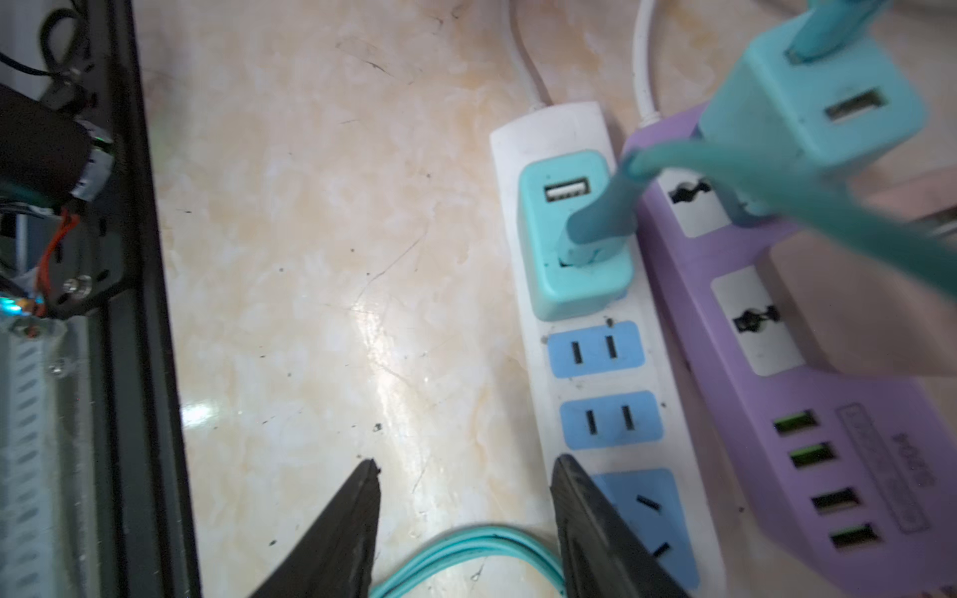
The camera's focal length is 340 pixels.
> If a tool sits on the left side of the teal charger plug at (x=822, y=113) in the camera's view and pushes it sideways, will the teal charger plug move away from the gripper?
yes
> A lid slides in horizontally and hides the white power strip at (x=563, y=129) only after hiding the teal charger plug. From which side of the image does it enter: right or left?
right
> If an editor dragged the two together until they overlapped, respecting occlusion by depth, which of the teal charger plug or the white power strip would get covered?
the white power strip
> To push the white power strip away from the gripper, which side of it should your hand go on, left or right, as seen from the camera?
left
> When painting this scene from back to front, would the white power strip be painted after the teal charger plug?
no
